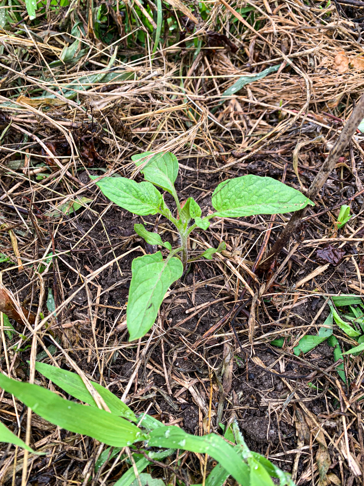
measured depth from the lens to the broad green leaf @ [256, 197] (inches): 9.7
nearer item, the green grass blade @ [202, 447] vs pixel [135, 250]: green grass blade @ [202, 447]
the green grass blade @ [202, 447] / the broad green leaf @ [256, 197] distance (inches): 5.4
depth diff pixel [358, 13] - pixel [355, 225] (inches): 3.6
